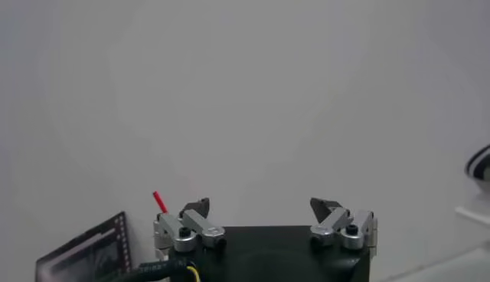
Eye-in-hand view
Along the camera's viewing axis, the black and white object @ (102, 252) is 0.738 m out.
